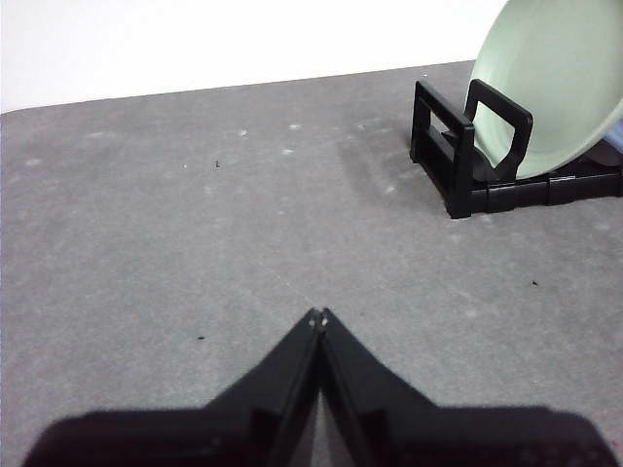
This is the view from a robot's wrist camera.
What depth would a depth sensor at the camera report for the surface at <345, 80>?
66.5cm
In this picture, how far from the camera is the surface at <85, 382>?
24.6cm
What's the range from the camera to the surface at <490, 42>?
43.3cm
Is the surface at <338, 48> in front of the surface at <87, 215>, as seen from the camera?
no
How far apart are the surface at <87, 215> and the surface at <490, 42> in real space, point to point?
41.0cm
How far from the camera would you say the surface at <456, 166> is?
34.3cm
